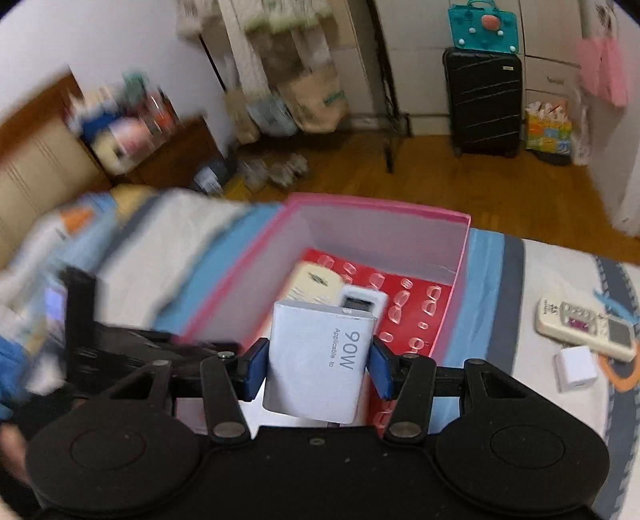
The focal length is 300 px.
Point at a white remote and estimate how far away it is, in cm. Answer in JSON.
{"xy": [563, 324], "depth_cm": 22.0}
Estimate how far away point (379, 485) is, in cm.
4.2
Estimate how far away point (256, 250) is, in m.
0.325
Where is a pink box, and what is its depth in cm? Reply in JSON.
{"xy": [403, 239], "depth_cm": 29.8}
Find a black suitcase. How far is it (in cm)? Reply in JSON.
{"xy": [483, 82], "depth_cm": 92.9}
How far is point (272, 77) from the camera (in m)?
1.353
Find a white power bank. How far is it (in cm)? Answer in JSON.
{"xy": [319, 347], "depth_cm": 12.1}
